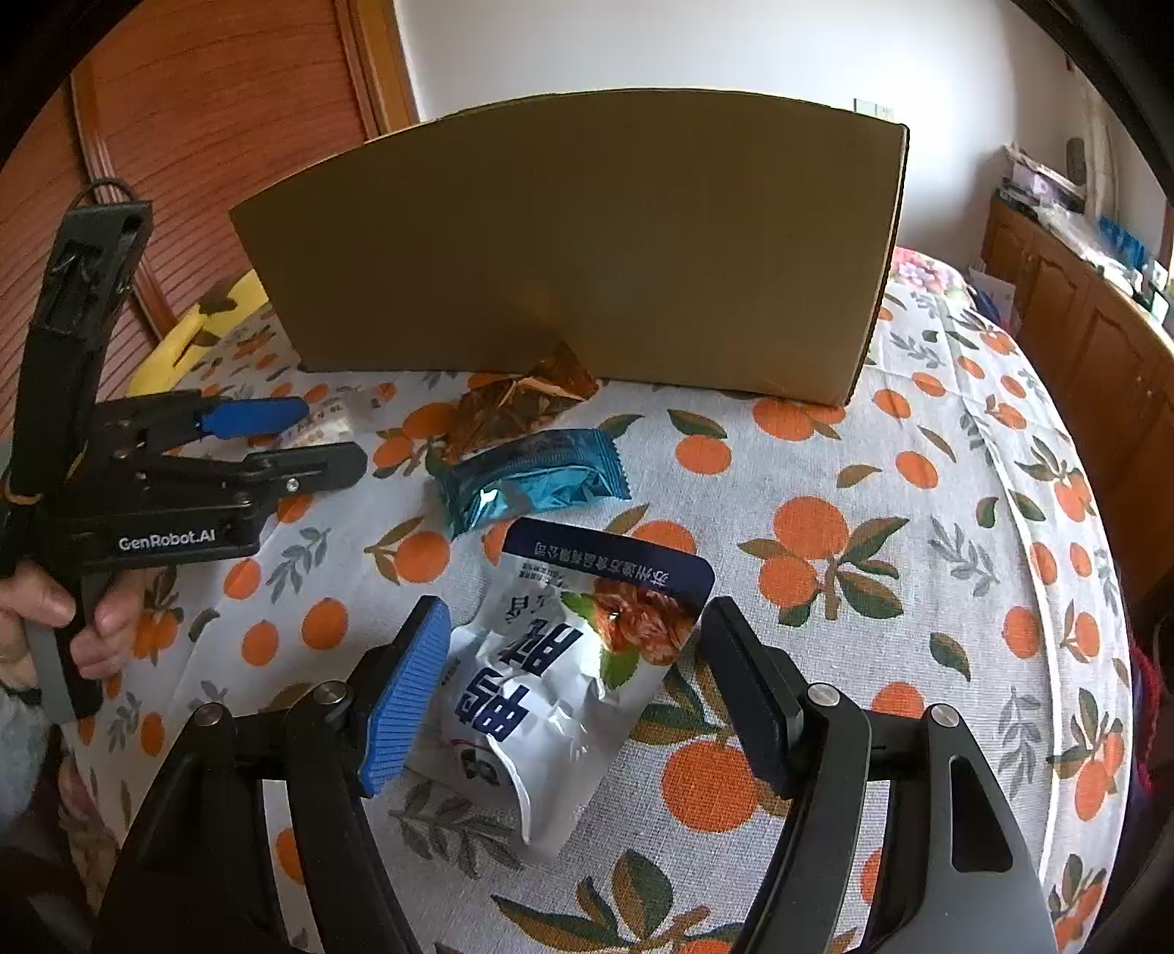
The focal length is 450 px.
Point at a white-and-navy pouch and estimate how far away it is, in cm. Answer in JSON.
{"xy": [580, 660], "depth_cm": 10.2}
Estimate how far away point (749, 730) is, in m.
0.077
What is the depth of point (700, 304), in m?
0.153
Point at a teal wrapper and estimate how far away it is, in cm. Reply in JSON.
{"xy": [536, 484], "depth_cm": 14.8}
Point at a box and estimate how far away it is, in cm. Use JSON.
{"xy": [587, 249], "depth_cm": 14.7}
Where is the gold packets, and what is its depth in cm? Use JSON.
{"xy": [513, 403], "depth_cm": 16.7}
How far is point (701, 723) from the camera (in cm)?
10.3
